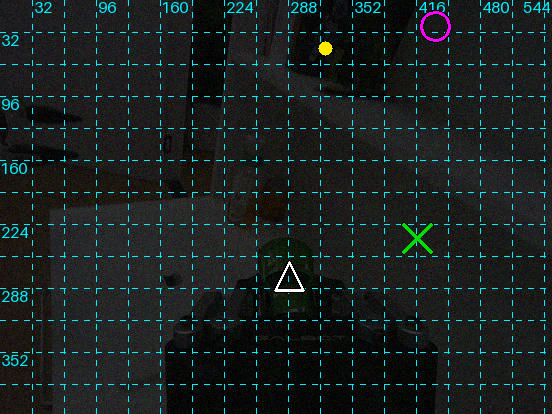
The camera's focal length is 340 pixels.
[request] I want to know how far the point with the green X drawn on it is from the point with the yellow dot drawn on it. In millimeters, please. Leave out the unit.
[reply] 363
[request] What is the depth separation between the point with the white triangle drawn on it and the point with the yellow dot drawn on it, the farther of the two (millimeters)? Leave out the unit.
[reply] 358
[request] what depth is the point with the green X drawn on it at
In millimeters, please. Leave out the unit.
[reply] 597
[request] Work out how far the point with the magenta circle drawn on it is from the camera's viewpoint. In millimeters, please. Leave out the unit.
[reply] 536
